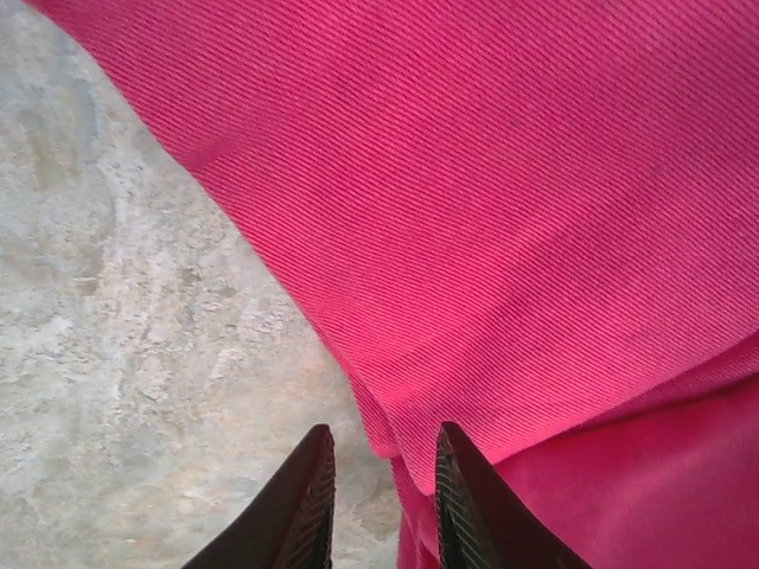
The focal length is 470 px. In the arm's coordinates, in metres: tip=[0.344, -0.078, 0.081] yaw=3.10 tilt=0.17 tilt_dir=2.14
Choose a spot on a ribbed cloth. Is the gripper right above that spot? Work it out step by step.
Ribbed cloth: pixel (499, 195)
Spot straight below the gripper: (366, 298)
Gap right in the picture ~ 0.038 m
Gap up in the picture ~ 0.031 m
Picture right, in the arm's axes = (cos(yaw), sin(yaw)) = (cos(3.10), sin(3.10)) = (-0.999, 0.042)
Picture up, in the arm's axes = (-sin(yaw), cos(yaw)) = (-0.042, -0.999)
Move = gap right * picture right + gap up * picture up = 0.038 * (-0.999, 0.042) + 0.031 * (-0.042, -0.999) = (-0.039, -0.029) m
New position = tip + move = (0.344, -0.078) + (-0.039, -0.029) = (0.305, -0.107) m
Distance to move = sqrt((-0.039)**2 + (-0.029)**2) = 0.049 m
Lined up (within 0.02 m)? 0.049 >= 0.02, so no
